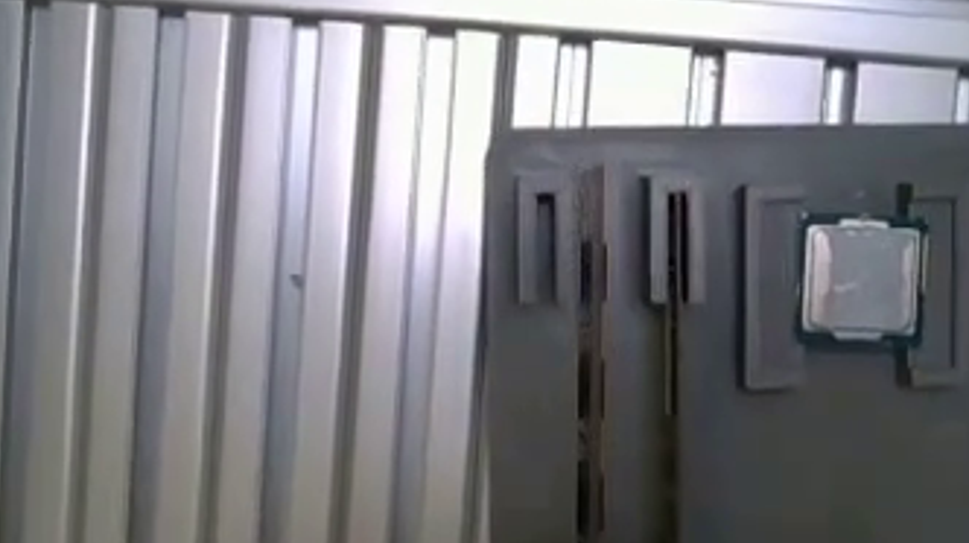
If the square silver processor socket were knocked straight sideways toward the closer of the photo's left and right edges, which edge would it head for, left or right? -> right
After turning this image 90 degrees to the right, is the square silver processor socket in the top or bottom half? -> bottom
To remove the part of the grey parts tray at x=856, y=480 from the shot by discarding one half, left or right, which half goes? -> right
